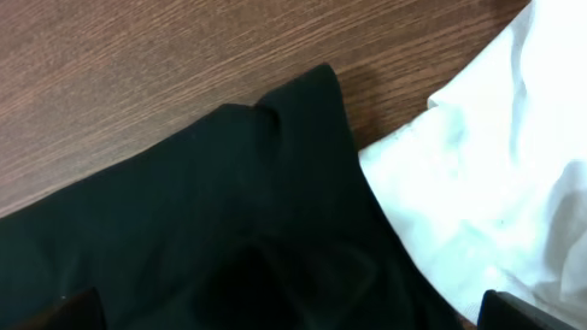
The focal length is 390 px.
Which is closer to where the photo was taken from, pixel (264, 243) or pixel (521, 110)? -> pixel (521, 110)
How far from the camera would you say pixel (21, 24) is in centimeters? Number only. -> 24.4
farther from camera: pixel (10, 41) or pixel (250, 133)? -> pixel (10, 41)
Work out how far pixel (223, 4) is from the camera's viewpoint. Answer in centimeters. Number only. -> 19.0
So how far away from us is pixel (134, 140) in this picture in centimeters? Number only. -> 20.1
